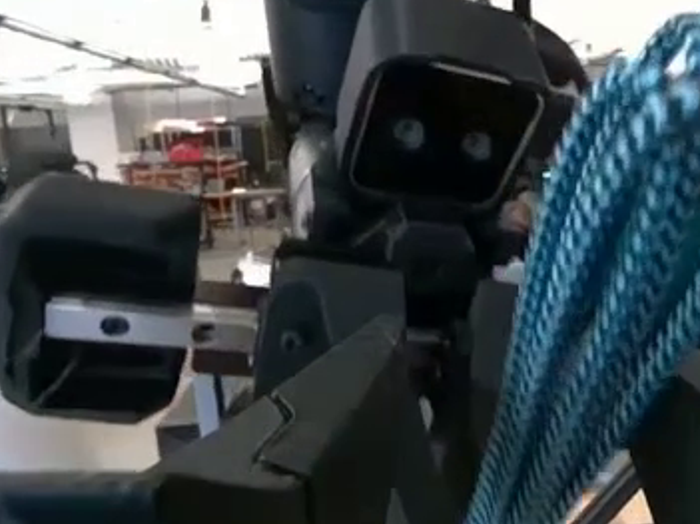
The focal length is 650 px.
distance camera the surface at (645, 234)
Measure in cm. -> Depth: 6.6 centimetres.
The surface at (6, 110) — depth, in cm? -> The camera is 555.8 centimetres from the surface at (6, 110).
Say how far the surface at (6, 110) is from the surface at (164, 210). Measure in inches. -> About 241.0 inches apart.
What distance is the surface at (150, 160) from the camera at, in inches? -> 219.0 inches or so.
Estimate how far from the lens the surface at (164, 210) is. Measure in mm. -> Somewhere near 154 millimetres.
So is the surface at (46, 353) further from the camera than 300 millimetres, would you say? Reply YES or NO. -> NO
